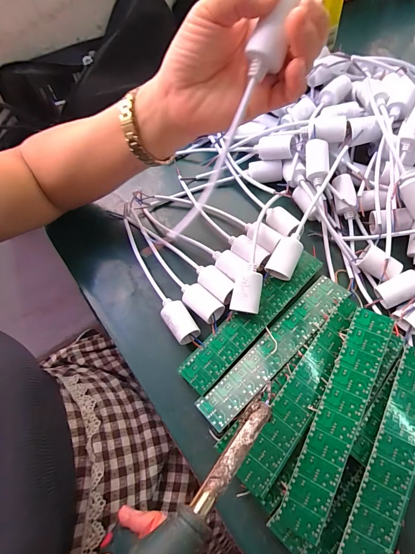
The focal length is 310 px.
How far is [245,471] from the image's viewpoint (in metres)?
0.27

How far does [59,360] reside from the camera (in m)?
0.47

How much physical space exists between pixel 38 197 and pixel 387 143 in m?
0.41

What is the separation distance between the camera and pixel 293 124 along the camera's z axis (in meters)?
0.40

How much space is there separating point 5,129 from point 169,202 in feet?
0.82

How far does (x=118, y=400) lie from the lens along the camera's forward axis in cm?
39.6

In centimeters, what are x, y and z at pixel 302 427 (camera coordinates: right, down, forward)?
(8.9, 14.1, 28.1)

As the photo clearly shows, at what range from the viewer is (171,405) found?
0.33 m

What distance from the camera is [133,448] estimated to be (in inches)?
14.17

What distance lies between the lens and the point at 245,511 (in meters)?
0.28

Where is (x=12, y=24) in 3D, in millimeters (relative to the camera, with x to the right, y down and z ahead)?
(-250, -324, 434)

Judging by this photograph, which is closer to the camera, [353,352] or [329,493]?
[329,493]

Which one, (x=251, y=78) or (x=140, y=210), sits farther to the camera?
(x=140, y=210)

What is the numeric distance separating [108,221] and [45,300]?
0.54 metres

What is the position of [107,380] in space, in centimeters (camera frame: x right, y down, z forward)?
(-13.2, 13.8, 41.7)

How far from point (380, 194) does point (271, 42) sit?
25.3 centimetres

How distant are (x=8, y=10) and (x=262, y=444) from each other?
58.8cm

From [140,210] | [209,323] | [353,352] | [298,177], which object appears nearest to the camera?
[353,352]

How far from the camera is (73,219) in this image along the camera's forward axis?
43.5 cm

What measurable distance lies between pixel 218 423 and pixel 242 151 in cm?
34.3

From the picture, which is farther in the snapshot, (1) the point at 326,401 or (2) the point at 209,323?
(2) the point at 209,323

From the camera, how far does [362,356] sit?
284 millimetres

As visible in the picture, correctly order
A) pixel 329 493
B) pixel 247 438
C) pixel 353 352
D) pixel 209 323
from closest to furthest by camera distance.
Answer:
pixel 247 438 < pixel 329 493 < pixel 353 352 < pixel 209 323
